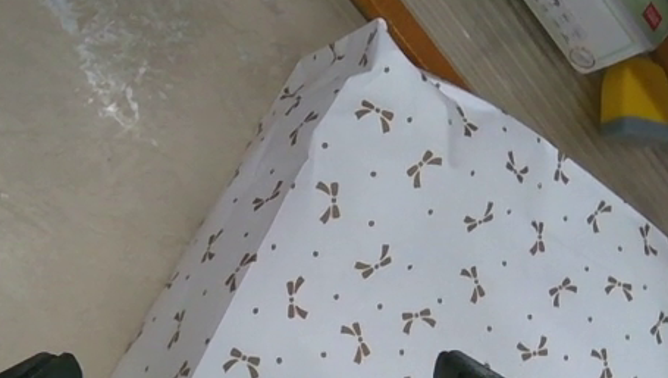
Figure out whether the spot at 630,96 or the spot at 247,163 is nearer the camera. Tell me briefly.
The closer one is the spot at 247,163.
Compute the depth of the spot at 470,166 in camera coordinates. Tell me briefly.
Around 11.7 inches.
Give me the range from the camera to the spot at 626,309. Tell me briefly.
About 13.1 inches from the camera.
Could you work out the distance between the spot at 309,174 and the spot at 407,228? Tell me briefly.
That's roughly 2.0 inches.
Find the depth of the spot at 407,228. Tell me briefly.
The spot at 407,228 sits about 11.2 inches away.
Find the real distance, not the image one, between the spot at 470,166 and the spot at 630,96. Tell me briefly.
Best guess: 7.4 inches.
